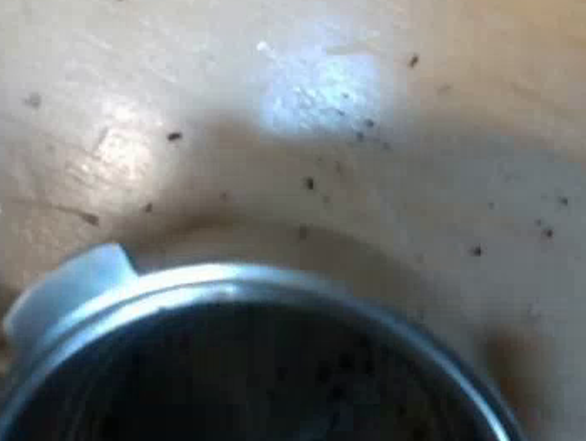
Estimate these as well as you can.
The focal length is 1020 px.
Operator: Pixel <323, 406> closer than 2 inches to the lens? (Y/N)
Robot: N
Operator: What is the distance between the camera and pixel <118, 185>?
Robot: 13.4 centimeters
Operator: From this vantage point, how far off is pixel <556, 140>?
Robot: 12.4 centimeters
